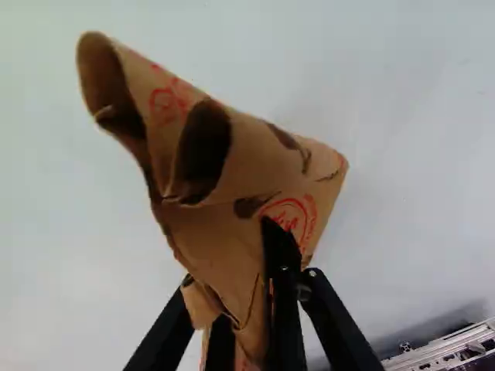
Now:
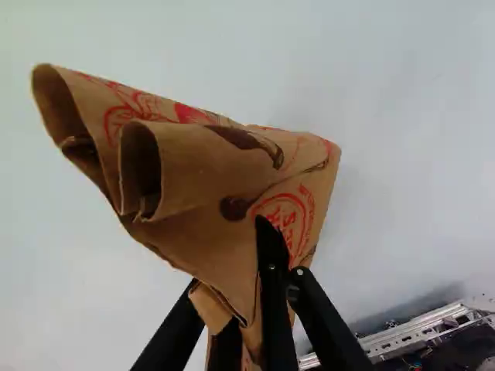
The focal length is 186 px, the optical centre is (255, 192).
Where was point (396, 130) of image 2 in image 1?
[419, 122]
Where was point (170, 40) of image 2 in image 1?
[149, 15]
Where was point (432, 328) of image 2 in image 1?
[455, 355]
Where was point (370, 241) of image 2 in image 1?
[384, 253]
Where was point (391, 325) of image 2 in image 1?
[406, 349]
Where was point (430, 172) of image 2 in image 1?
[457, 173]
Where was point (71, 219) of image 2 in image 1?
[46, 224]
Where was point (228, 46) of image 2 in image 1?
[218, 21]
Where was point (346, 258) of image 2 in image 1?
[356, 271]
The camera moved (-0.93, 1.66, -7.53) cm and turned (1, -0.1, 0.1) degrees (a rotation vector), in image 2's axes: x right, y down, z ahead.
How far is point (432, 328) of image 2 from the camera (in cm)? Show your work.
Match in image 1: (455, 355)
Lens distortion: too large to triangulate
Estimated depth ≈ 41.7 cm
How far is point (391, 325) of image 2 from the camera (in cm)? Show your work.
Match in image 1: (406, 349)
Lens distortion: too large to triangulate
Estimated depth ≈ 48.1 cm
